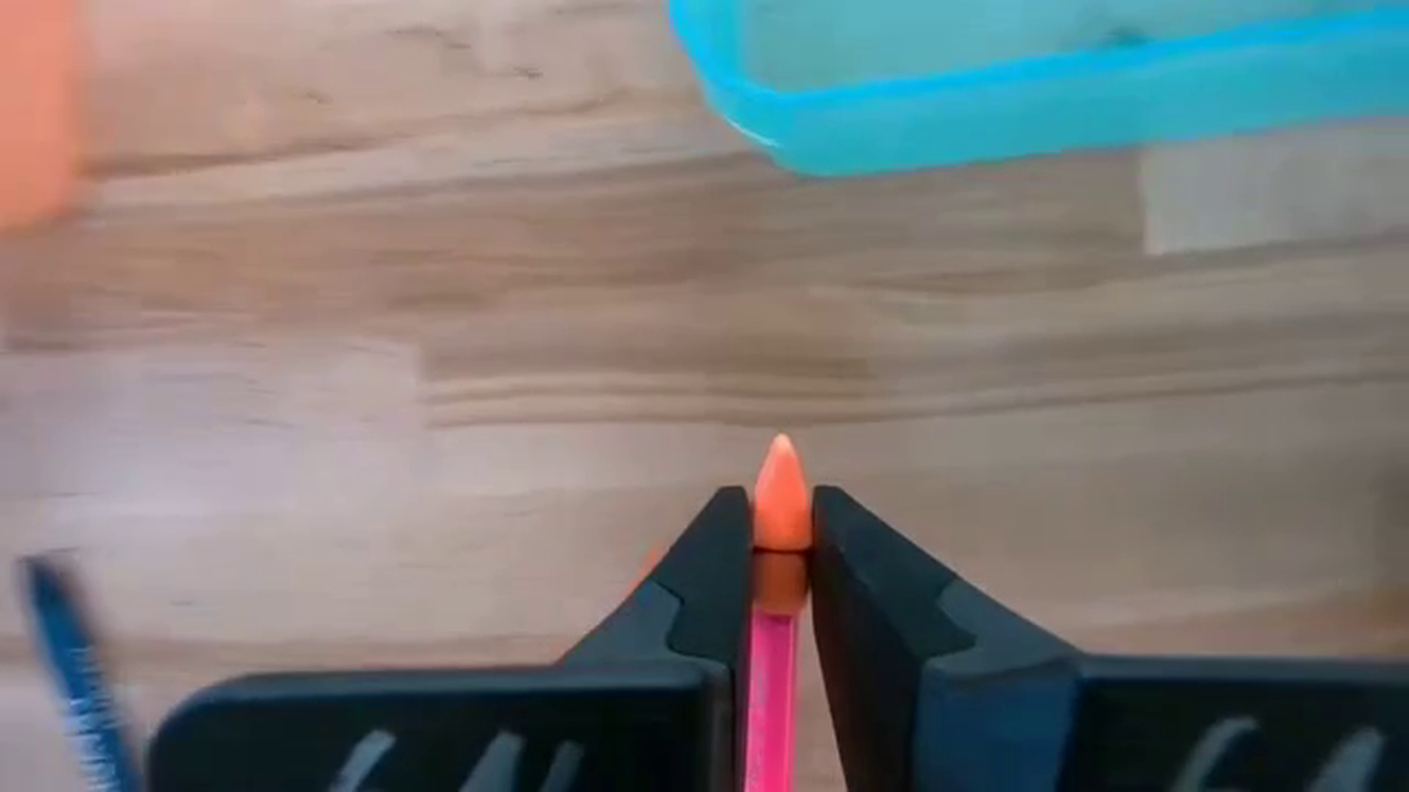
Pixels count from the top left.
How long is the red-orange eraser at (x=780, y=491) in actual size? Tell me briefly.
That's around 17mm.
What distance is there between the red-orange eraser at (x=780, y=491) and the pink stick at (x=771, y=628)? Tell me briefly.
Around 20mm, point to point.
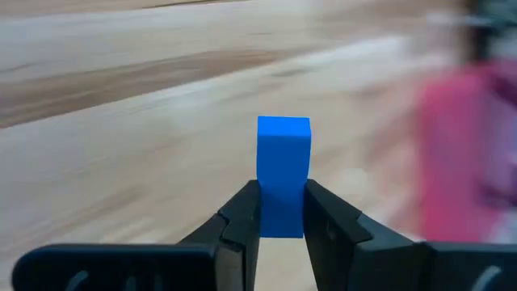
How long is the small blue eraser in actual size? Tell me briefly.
That's around 49mm.
